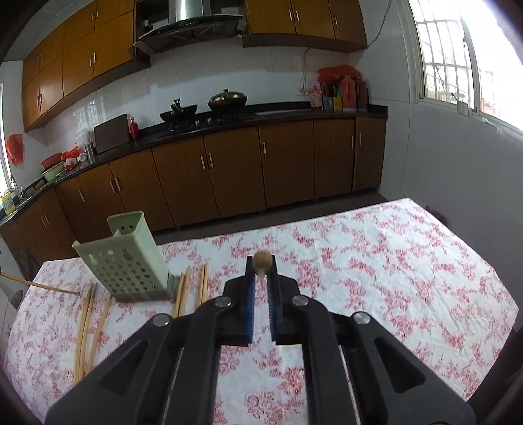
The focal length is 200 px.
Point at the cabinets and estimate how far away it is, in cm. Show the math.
Position in the image: (235, 170)
Endpoints: (210, 176), (261, 168)
Span in the image = sqrt((261 - 210)^2 + (176 - 168)^2) = 52 px
Actual span: about 36.8 cm
Distance from the camera = focal length * actual span / span in the image = 200 * 36.8 / 52 = 141.5 cm
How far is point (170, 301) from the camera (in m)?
0.284
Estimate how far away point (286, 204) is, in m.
1.708
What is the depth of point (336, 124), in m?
1.346
